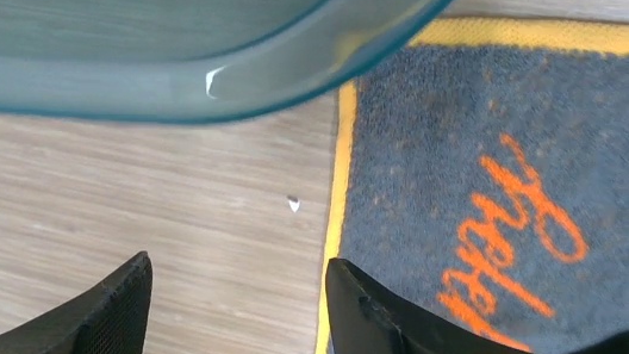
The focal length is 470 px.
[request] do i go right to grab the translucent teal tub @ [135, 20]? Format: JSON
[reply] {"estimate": false}
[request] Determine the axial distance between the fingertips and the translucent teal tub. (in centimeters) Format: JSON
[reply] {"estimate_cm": 9.0}
